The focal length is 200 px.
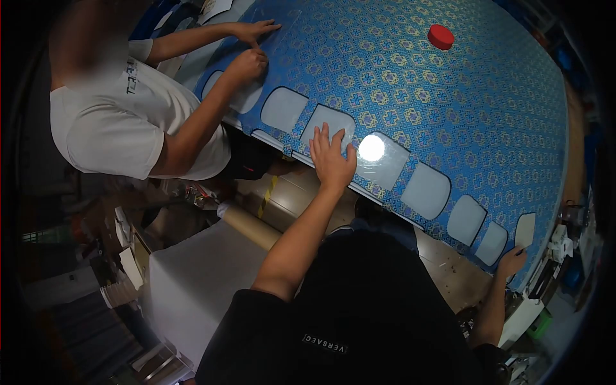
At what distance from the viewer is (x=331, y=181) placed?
0.458 meters

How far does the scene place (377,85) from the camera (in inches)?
17.93

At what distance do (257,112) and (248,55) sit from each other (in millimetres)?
185

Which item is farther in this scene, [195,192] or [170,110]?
[195,192]

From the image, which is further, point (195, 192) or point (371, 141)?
point (371, 141)

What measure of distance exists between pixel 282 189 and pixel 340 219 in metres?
0.510

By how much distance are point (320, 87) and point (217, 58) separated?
0.454 meters

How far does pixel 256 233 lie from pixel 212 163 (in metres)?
0.900

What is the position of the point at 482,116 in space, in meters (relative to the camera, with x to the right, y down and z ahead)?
(0.512, -0.215, 0.374)

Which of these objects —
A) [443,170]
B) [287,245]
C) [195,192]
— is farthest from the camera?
[195,192]

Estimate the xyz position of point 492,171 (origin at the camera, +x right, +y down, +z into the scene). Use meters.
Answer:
(0.530, -0.054, 0.379)

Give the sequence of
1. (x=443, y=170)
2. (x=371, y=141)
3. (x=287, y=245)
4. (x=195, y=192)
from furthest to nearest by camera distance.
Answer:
1. (x=371, y=141)
2. (x=195, y=192)
3. (x=443, y=170)
4. (x=287, y=245)

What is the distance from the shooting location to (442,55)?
385 millimetres

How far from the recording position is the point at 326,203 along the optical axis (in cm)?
45.1

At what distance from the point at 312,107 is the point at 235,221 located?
1.201 m

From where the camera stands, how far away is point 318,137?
0.482m

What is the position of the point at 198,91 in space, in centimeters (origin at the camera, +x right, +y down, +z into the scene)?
(-42.5, -38.0, 60.7)

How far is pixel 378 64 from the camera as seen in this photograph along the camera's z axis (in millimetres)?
447

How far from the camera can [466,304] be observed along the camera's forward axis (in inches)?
42.13

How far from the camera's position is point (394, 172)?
469 millimetres

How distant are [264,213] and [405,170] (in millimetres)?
1310

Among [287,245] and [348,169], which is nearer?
[287,245]

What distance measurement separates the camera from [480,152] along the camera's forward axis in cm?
38.8
